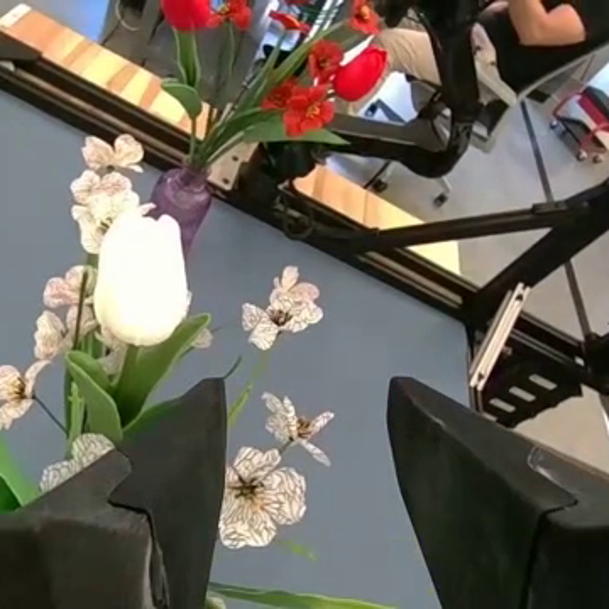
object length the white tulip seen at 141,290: 45 mm.
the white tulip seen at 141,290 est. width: 30 mm.
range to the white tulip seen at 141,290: 187 mm.
